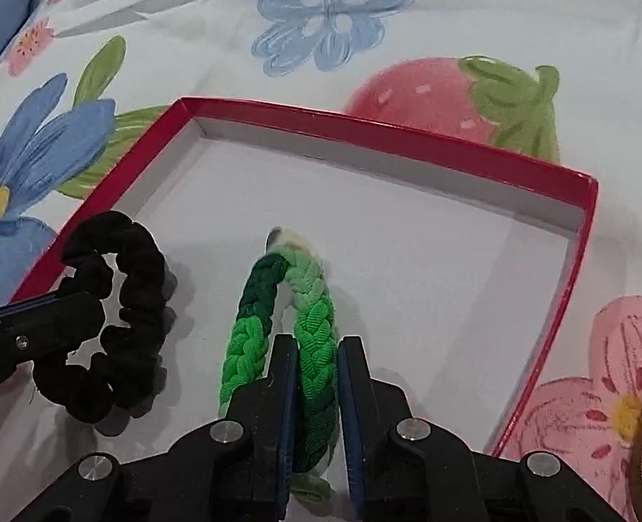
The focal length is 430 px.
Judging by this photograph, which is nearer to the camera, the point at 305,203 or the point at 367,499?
the point at 367,499

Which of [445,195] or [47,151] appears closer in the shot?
[445,195]

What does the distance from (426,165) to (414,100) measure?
0.132 ft

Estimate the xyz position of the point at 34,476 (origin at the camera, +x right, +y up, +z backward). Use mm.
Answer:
(-132, -103, -149)

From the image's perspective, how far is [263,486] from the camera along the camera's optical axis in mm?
70

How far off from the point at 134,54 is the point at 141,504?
12.33 inches

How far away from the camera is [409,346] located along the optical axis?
0.438 ft

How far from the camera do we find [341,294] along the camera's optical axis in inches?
5.94

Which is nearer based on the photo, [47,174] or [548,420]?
[548,420]

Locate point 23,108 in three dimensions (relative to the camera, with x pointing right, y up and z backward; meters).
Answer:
(-0.277, 0.138, -0.310)

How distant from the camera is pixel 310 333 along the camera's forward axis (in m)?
0.132

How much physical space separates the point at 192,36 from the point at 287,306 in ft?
0.737

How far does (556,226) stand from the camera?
0.435 ft

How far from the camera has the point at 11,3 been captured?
14.77 inches

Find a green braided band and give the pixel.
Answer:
(253, 324)

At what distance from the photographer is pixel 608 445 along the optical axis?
0.316 feet

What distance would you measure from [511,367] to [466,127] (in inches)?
3.70

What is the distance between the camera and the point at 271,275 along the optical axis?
14.8cm
